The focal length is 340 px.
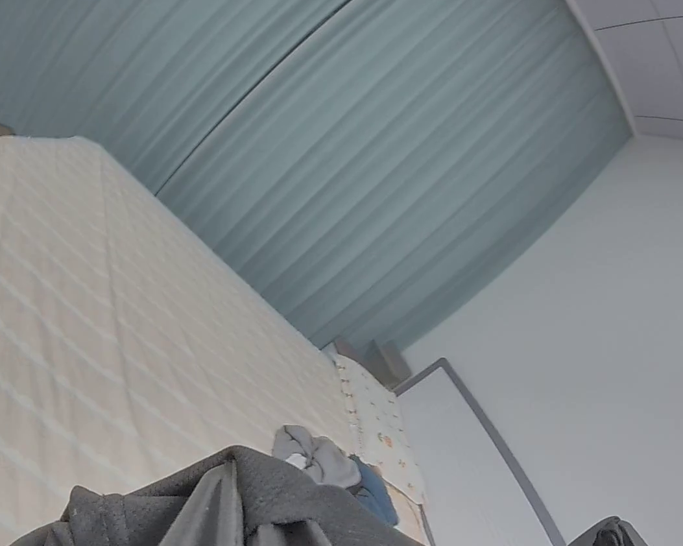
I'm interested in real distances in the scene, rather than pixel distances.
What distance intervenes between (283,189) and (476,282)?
1.292 metres

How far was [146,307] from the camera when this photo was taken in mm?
701

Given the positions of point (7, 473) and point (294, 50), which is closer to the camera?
point (7, 473)

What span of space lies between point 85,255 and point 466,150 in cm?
183.6

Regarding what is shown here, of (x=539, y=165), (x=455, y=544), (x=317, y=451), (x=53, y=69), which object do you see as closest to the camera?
(x=317, y=451)

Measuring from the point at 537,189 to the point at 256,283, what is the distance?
5.795 ft

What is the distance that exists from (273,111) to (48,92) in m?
1.213

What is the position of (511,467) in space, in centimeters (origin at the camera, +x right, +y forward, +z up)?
(70.7, 118.4, -72.7)

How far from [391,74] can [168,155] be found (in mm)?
1179

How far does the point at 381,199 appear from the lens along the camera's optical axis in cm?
179.9

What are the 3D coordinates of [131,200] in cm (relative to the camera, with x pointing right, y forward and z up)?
(-73.6, 104.2, 28.1)

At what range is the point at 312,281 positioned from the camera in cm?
187.8

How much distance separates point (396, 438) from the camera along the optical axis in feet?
4.393

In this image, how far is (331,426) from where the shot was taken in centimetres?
113.9

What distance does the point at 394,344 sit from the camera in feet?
7.161

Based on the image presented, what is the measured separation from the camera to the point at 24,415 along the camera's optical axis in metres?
0.285

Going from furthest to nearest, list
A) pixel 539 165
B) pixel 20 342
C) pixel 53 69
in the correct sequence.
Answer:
pixel 539 165
pixel 53 69
pixel 20 342

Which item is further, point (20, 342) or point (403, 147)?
point (403, 147)

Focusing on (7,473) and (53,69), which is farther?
(53,69)

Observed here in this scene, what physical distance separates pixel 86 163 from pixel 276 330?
987 millimetres

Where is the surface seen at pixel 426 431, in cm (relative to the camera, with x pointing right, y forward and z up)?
(43.8, 155.3, -74.4)

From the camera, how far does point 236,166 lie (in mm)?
1577

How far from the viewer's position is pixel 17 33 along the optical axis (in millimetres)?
1032
